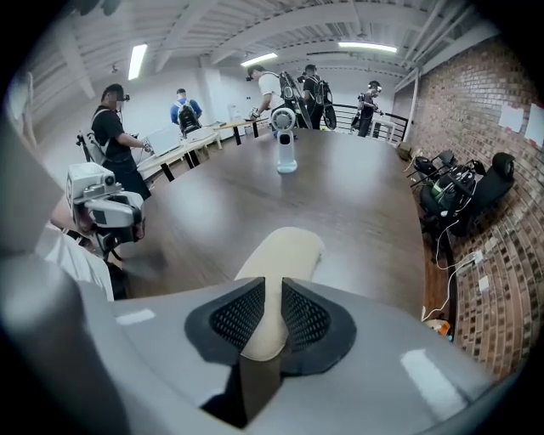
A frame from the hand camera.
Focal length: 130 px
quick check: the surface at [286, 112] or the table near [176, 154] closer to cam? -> the surface at [286, 112]
